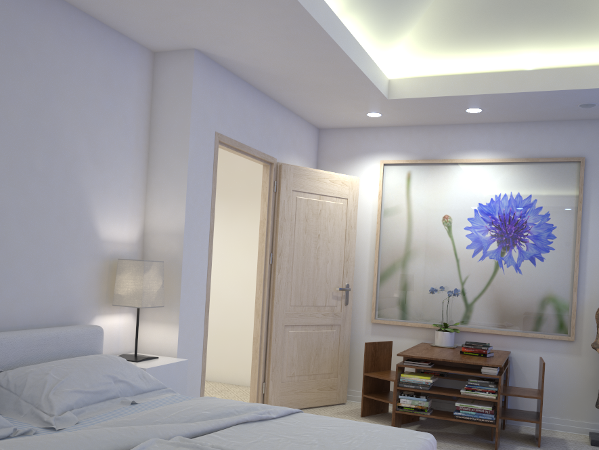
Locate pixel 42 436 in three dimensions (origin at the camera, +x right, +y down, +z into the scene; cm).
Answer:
(-87, 71, 200)

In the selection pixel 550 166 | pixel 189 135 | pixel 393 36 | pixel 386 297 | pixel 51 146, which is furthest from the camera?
pixel 386 297

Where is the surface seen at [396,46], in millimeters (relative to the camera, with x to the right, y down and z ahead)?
(708, -1298, 4469)

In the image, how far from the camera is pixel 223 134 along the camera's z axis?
413 centimetres

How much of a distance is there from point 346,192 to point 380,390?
172 cm

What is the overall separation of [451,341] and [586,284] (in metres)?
1.15

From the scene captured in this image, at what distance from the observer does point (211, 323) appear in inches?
236

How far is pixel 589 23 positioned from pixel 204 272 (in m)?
2.98

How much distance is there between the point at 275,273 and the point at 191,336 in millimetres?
1163

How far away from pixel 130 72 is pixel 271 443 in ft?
8.10

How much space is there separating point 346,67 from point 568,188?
217 cm

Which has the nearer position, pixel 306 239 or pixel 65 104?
pixel 65 104

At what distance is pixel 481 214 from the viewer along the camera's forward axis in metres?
5.05

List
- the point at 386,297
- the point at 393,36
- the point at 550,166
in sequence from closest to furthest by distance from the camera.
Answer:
the point at 393,36 → the point at 550,166 → the point at 386,297

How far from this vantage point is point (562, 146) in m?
4.86

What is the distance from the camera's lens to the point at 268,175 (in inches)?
190

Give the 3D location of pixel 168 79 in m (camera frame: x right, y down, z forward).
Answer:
(-0.82, -0.91, 3.86)

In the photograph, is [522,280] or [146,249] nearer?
[146,249]

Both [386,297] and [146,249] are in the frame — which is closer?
[146,249]

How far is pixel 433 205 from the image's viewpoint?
5220mm

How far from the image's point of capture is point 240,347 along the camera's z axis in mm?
5845

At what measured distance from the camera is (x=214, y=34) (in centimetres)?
356

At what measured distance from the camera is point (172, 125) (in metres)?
3.82
